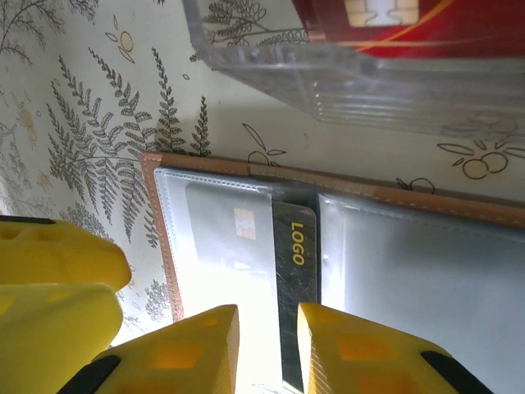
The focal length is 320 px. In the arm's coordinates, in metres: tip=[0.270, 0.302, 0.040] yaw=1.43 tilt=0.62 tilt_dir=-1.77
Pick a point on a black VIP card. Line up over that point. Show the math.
Black VIP card: pixel (294, 221)
Spot straight below the gripper: (304, 280)
Offset right in the image ≈ -0.004 m
Offset up in the image ≈ 0.022 m
Image right, in the arm's axes = (cos(yaw), sin(yaw)) = (cos(1.43), sin(1.43)) = (0.140, 0.990)
Image up, in the arm's axes = (-sin(yaw), cos(yaw)) = (-0.990, 0.140)
Move = offset right × image right + offset up × image up = -0.004 × (0.140, 0.990) + 0.022 × (-0.990, 0.140) = (-0.022, -0.001) m
Target = tip + move = (0.270, 0.302) + (-0.022, -0.001) = (0.248, 0.301) m
Distance to move = √((-0.022)² + (-0.001)²) = 0.022 m
Lined up before moving (within 0.02 m)? 0.022 ≥ 0.02, so no
